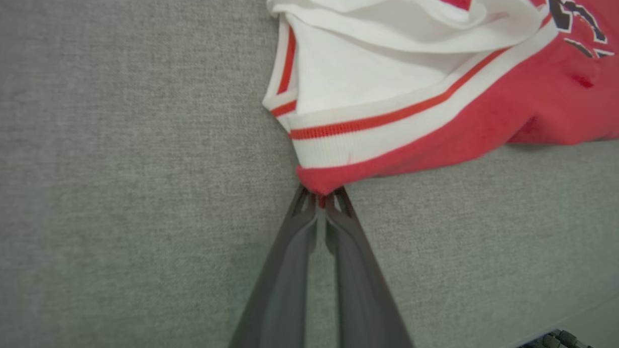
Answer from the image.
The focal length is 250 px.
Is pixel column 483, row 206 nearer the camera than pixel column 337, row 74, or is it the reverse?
pixel column 337, row 74
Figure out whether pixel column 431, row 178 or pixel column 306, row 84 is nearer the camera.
pixel column 306, row 84
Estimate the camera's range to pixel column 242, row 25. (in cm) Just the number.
10.9
